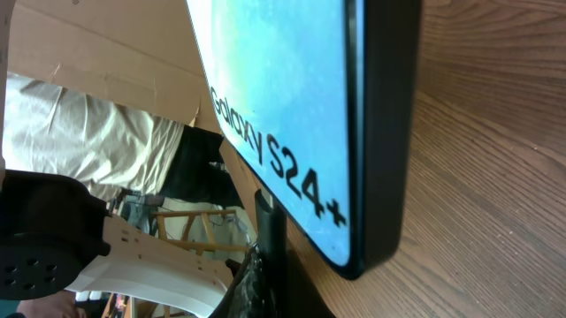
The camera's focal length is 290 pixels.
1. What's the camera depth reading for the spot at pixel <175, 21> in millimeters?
Approximately 688 mm.
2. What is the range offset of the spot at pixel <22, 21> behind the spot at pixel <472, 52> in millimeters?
Approximately 222 mm.
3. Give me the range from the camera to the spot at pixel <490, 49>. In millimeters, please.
Approximately 336 mm.
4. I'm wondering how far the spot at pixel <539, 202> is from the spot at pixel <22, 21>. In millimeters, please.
Approximately 882 mm.
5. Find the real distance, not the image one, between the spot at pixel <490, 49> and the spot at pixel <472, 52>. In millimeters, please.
Approximately 19 mm.
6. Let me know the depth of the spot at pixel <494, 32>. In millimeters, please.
Approximately 336 mm.
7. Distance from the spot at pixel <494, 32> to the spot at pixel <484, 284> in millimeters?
Approximately 286 mm.
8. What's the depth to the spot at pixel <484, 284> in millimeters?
Approximately 292 mm.
